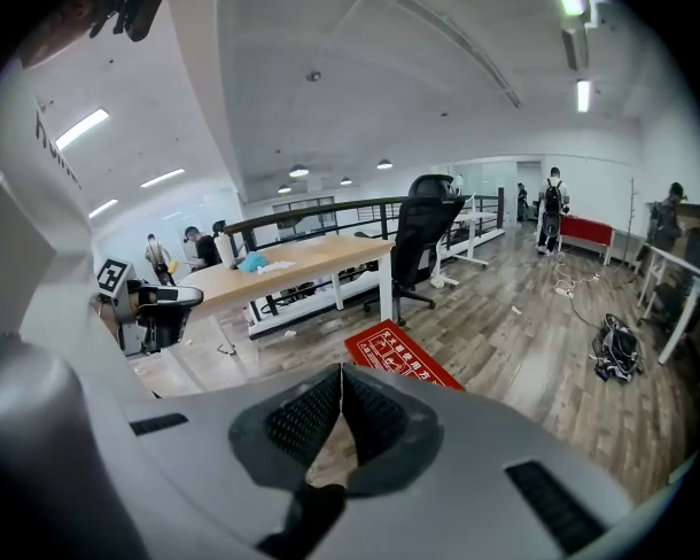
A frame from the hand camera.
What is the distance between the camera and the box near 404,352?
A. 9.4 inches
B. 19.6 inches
B.
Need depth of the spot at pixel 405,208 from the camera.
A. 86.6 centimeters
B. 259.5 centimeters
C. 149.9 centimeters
A.
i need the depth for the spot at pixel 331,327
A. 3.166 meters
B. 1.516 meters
B.
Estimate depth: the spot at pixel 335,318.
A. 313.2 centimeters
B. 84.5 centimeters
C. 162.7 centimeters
C.
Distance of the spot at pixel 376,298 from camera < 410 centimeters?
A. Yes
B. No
A.
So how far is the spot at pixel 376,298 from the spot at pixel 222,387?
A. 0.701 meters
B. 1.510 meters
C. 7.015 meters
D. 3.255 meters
B.
